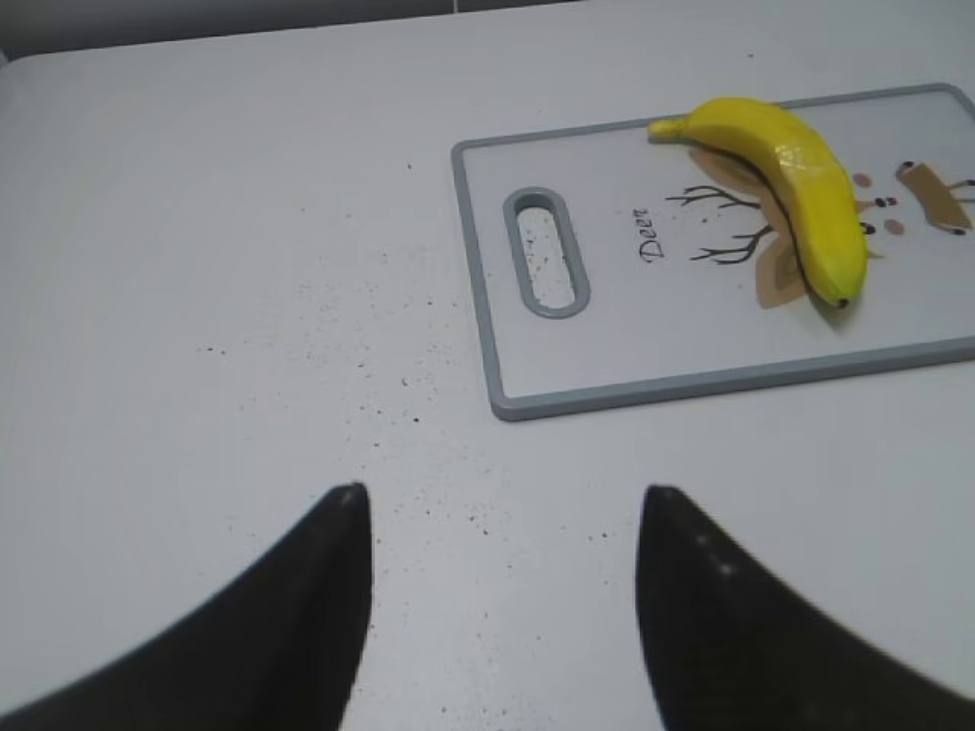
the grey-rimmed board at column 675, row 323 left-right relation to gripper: right
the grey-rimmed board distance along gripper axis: 29 cm
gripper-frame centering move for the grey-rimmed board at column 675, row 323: right by 10 cm and down by 6 cm
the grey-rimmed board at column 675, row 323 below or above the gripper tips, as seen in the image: above
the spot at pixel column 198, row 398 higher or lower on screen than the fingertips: higher
